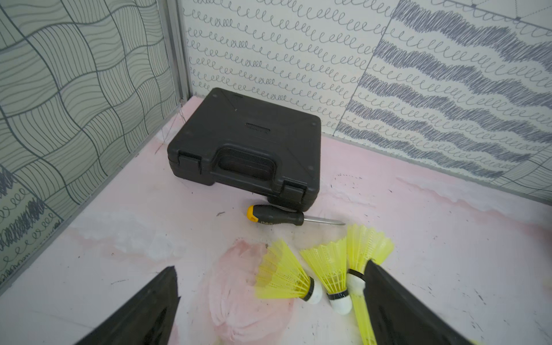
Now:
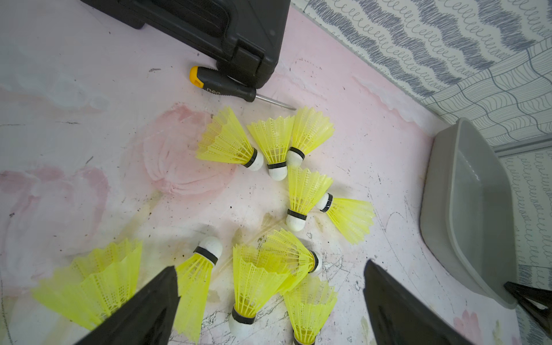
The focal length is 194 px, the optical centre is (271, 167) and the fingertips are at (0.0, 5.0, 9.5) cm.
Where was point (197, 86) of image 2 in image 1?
[252, 221]
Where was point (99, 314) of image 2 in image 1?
out of view
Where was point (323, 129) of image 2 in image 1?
[380, 246]
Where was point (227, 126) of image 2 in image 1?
[282, 261]
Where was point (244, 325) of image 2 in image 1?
out of view
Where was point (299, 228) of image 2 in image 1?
out of view
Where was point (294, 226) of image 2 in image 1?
out of view
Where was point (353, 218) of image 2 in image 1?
out of view
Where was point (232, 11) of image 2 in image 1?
[277, 161]
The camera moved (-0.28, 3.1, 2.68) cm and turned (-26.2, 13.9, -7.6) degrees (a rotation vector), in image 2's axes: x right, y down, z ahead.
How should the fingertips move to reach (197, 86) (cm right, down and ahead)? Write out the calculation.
Same point in image 1: (252, 221)
Lens distortion: small, but non-square pixels can throw off triangulation
Estimated depth ≈ 25.4 cm
Right of the camera ≈ -9.8 cm
Down from the camera ≈ -10.0 cm
From the fingertips = (right, down, depth) - fingertips = (-9.8, -10.0, 25.4) - (0.0, 5.0, 9.5) = (-9.8, -15.0, 15.9) cm
If I closed now, would that point be between the fingertips? no
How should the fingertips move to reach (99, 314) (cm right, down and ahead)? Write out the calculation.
Same point in image 1: out of view, so can't triangulate
Estimated depth ≈ 13.7 cm
Right of the camera ≈ -12.2 cm
Down from the camera ≈ 9.7 cm
From the fingertips = (right, down, depth) - fingertips = (-12.2, 9.7, 13.7) - (0.0, 5.0, 9.5) = (-12.2, 4.7, 4.2) cm
If I closed now, would that point be between the fingertips? no
